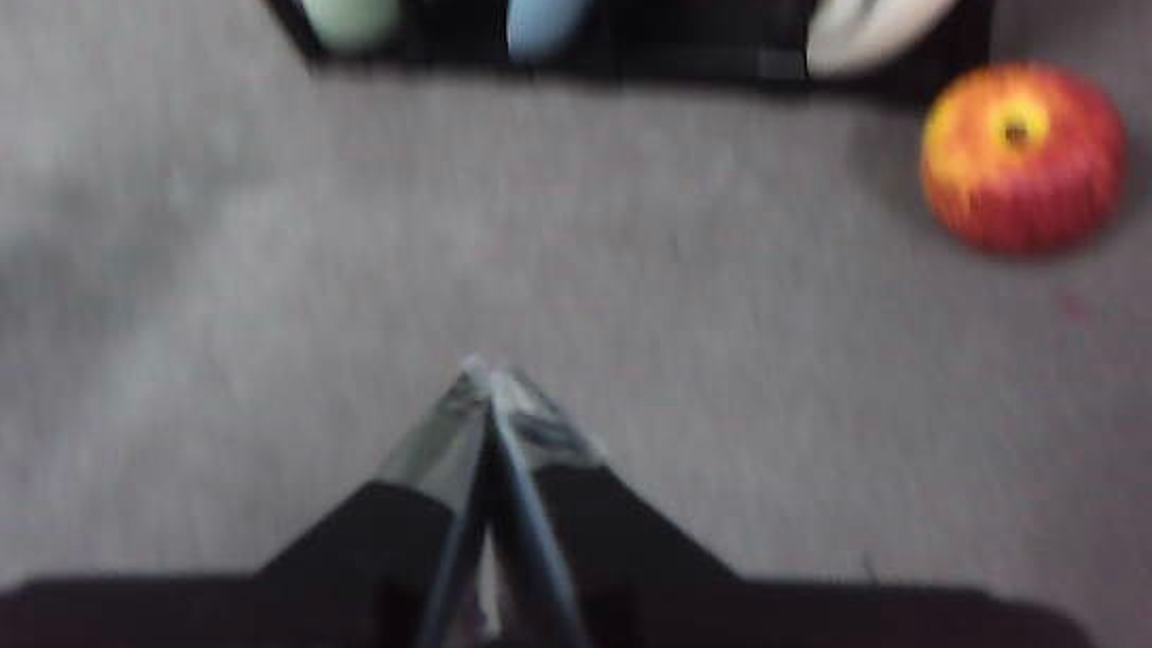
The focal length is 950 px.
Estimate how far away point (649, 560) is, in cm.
8.2
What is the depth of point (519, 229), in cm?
50.0
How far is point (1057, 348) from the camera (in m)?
0.371
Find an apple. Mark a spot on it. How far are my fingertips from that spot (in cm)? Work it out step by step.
Where the fingertips would meet: pixel (490, 392), depth ≈ 13.4 cm
Apple: pixel (1021, 142), depth ≈ 36.8 cm
Forward = object depth - fingertip depth = 36.8 - 13.4 = 23.4 cm
Right of the fingertips ≈ 20.3 cm
Down from the fingertips ≈ -5.1 cm
Distance = √(forward² + right² + down²) = √(23.4² + 20.3² + (-5.1)²) = 31.4 cm
